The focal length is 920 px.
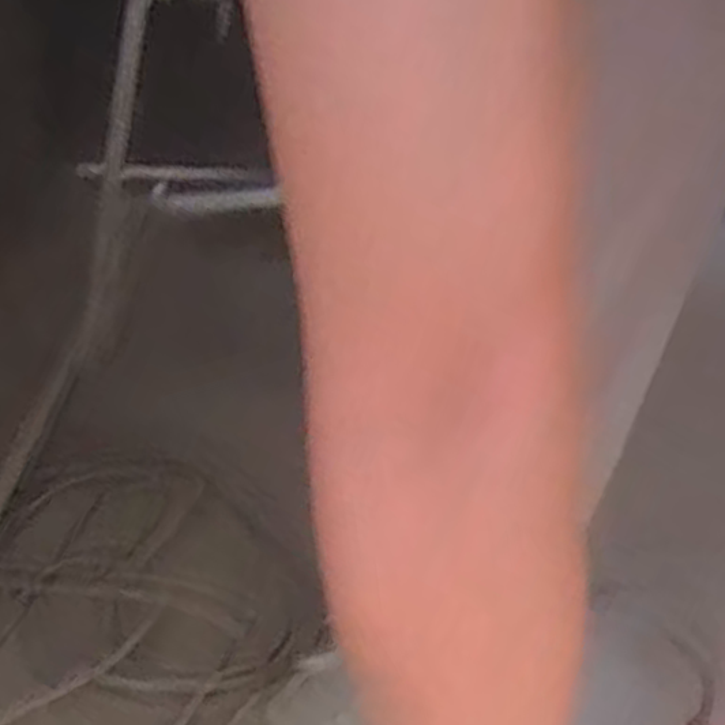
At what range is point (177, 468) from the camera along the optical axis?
1.073 meters

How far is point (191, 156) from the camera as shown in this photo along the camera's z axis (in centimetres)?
128.8

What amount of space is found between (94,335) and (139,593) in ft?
1.820

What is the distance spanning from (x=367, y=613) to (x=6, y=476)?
35.93 inches

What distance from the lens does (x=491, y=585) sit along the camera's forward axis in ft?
0.958

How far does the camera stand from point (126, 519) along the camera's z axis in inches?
39.00

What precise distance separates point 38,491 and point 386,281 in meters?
0.918

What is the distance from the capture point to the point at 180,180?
1299 millimetres

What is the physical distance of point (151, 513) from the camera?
3.279 feet

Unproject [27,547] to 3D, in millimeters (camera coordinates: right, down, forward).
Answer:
(-364, 200, 953)

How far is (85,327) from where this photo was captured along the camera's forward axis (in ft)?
4.357

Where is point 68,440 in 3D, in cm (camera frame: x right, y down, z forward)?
(-38.2, 10.4, 116.7)

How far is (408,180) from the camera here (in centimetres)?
24.6

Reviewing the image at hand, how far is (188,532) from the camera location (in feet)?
3.148

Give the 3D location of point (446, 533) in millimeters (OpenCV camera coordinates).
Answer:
(26, 54, 285)
